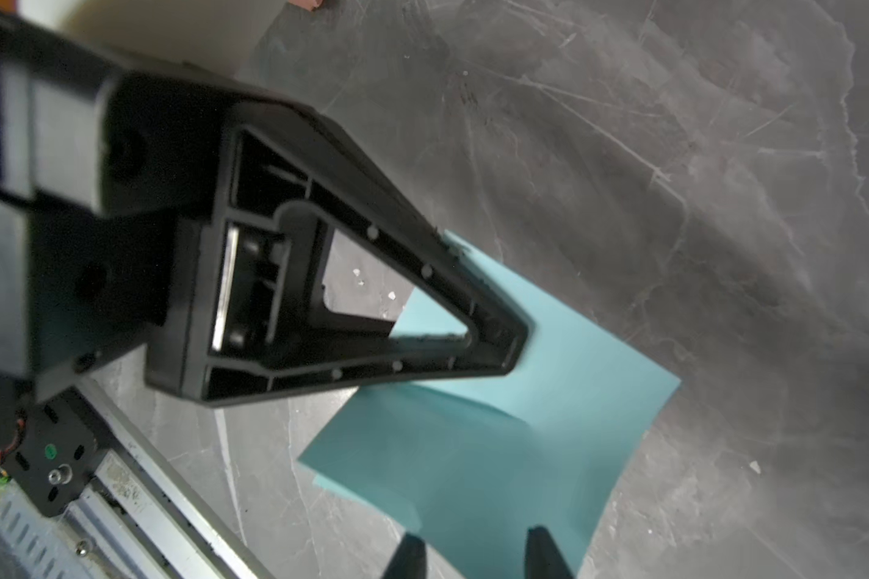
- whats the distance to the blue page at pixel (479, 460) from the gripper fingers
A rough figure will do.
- ~1 inch
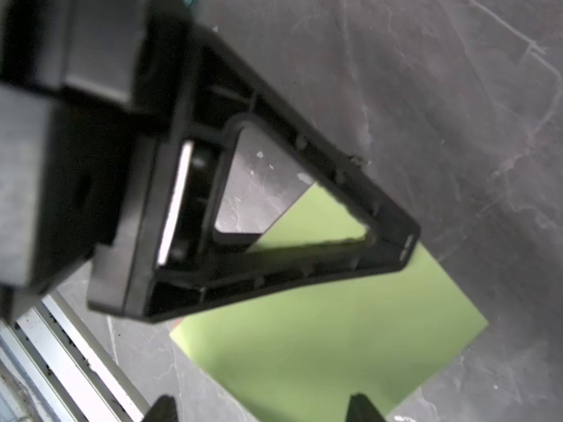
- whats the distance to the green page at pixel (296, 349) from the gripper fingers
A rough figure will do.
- ~1 inch
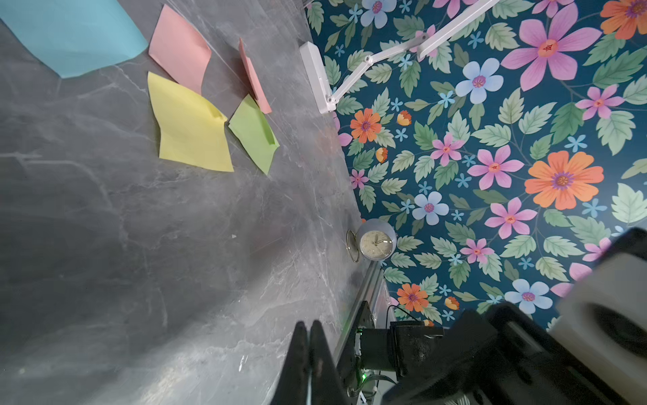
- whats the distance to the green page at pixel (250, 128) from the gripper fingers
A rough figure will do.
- ~10 inches
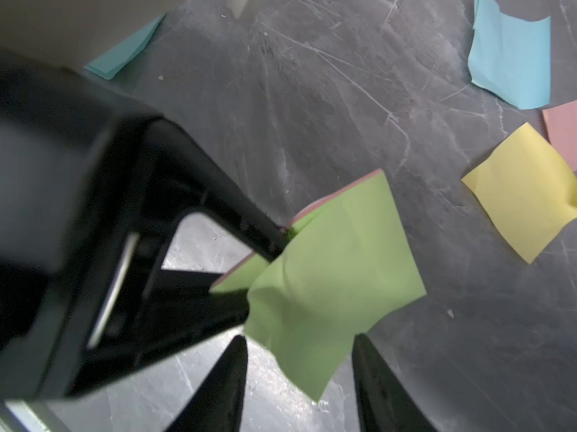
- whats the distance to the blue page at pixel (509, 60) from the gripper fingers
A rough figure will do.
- ~10 inches
